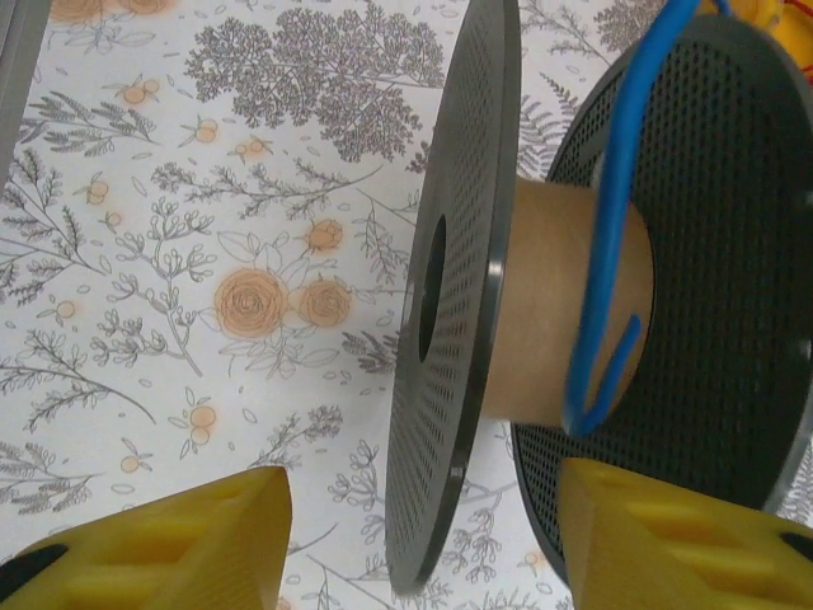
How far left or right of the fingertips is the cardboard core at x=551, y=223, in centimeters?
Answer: Right 4 cm.
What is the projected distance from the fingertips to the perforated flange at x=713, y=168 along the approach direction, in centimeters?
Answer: 6 cm.
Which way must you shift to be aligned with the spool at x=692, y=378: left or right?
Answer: Right.
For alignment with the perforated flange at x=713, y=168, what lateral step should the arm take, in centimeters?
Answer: Right 7 cm.
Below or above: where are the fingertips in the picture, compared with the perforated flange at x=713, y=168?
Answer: Below.
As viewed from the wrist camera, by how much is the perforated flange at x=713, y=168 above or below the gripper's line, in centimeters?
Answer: Up 5 cm.
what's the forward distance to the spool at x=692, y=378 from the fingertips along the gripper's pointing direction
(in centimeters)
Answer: 3 cm.
